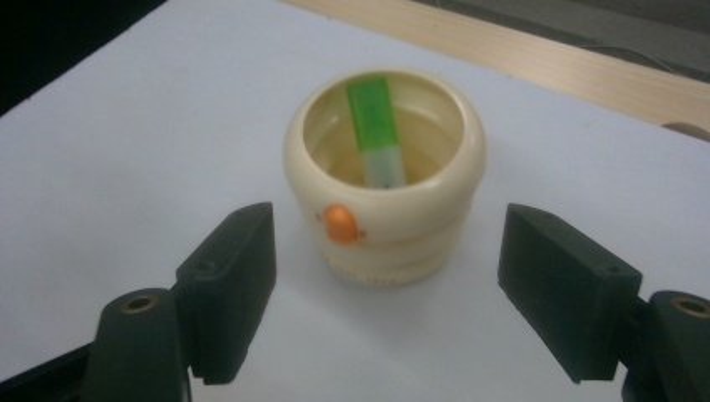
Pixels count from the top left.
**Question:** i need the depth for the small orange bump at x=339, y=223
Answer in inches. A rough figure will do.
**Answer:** ~6 in

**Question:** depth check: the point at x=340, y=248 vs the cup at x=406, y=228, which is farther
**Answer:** The point at x=340, y=248

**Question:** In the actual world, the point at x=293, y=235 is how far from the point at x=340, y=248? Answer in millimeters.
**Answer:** ~71 mm

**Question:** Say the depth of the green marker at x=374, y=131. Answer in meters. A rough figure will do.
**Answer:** ~0.19 m

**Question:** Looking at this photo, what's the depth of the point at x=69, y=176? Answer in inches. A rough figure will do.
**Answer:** ~12 in

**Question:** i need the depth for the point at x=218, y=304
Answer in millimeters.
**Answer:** ~66 mm

